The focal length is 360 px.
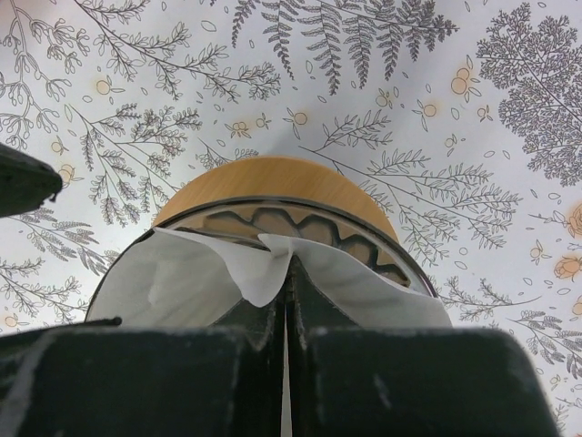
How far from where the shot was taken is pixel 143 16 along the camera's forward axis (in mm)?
227

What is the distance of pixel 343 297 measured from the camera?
0.516 ft

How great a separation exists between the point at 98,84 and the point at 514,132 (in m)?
0.286

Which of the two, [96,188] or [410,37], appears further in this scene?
[96,188]

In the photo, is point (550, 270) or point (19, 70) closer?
point (19, 70)

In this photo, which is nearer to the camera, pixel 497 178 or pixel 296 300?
pixel 296 300

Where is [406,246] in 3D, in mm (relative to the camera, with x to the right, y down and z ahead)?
(87, 20, 267)

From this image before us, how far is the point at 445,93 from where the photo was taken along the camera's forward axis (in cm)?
23.9

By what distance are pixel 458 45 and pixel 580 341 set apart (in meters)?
0.255

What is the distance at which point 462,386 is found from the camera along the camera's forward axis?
0.031 metres

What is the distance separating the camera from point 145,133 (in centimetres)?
24.6

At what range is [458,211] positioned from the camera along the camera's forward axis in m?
0.260

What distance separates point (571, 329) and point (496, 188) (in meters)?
0.138

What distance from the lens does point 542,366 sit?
294mm

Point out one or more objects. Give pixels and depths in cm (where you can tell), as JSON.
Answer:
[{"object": "table", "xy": [455, 137], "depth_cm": 24.6}, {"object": "dripper", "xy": [300, 221], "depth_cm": 15.3}, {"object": "coffee filter", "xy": [183, 283]}]

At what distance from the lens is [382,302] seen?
15.7 cm

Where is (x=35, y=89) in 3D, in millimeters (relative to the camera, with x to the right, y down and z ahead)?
(-172, -88, 238)

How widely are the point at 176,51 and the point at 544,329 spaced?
0.347 meters
